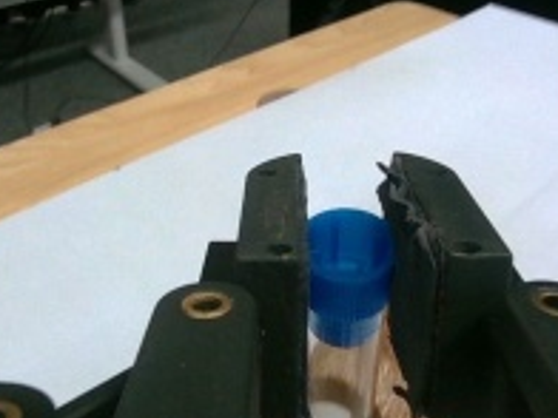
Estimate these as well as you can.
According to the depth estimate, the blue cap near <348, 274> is 8.9 cm from the camera.
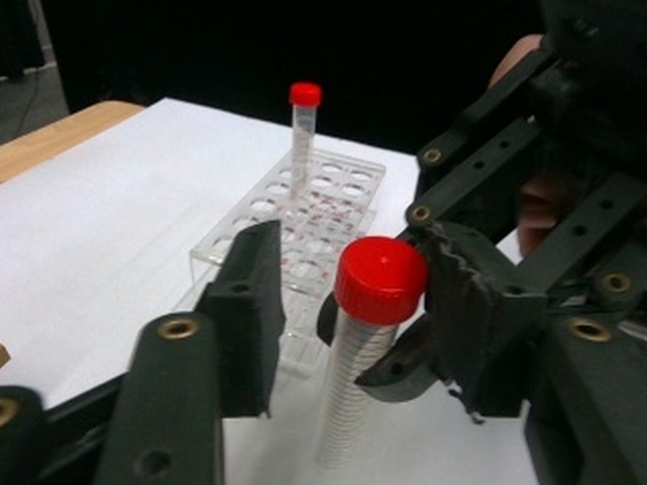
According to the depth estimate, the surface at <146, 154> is 46.7 cm from the camera.
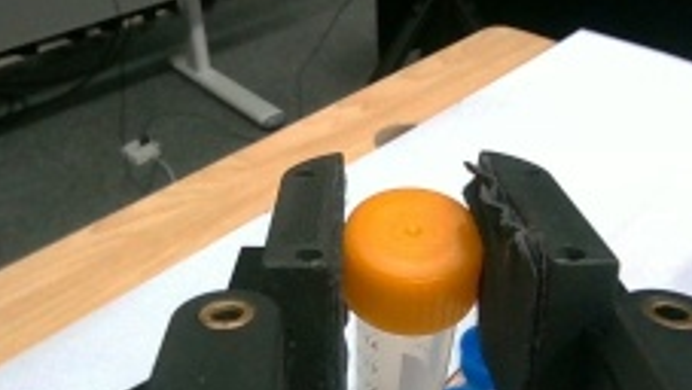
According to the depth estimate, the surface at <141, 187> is 149.8 cm from the camera.
